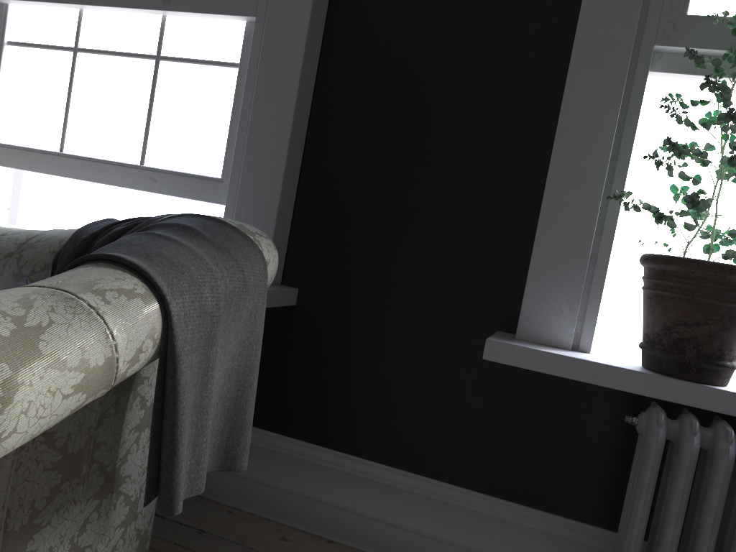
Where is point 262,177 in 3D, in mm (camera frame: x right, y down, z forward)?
(-393, -414, 2381)

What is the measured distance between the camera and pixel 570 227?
2.05 m

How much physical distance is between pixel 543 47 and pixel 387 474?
5.35 feet

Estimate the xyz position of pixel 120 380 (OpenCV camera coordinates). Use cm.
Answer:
(-41, 15, 105)

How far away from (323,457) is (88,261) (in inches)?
58.3

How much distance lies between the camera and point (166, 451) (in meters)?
1.14

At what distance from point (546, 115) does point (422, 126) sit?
1.44ft

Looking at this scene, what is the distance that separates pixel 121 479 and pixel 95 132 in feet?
5.96

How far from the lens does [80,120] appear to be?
2772 mm

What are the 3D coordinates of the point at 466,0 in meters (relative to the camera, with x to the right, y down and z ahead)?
(0.35, -1.03, 2.27)

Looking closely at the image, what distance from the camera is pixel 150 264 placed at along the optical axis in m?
1.16

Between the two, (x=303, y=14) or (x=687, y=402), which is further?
(x=303, y=14)

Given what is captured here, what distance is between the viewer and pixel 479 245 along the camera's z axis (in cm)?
227

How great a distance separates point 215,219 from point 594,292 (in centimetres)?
124

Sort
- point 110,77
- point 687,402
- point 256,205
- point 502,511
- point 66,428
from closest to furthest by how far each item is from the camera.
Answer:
1. point 66,428
2. point 687,402
3. point 502,511
4. point 256,205
5. point 110,77

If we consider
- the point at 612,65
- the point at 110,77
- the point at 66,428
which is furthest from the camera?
the point at 110,77

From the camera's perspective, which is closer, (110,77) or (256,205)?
(256,205)

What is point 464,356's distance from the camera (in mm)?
2299

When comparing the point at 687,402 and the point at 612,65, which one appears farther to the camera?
the point at 612,65

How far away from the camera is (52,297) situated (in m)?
1.00

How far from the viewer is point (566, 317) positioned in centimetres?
205

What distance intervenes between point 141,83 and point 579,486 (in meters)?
2.33

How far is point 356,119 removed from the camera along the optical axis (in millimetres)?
2410
